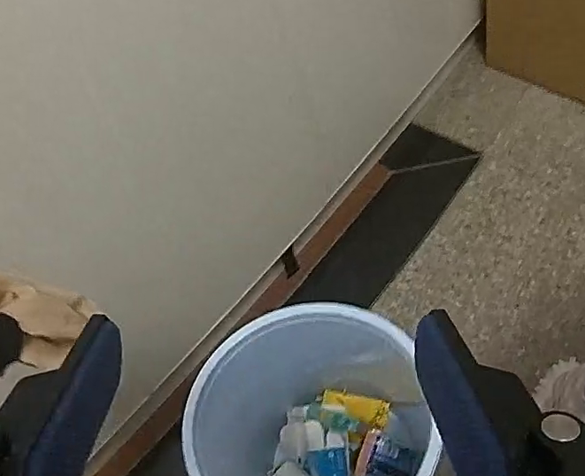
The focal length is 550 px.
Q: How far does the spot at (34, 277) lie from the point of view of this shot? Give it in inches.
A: around 18.9 in
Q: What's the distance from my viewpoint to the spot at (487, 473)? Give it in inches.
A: around 3.0 in
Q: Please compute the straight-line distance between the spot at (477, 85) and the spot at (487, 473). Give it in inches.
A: around 40.9 in
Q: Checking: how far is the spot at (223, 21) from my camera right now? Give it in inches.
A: around 20.0 in
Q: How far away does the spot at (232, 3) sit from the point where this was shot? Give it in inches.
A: around 19.8 in
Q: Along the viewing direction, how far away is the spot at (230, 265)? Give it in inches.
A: around 28.5 in
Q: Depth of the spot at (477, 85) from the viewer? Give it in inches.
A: around 39.5 in
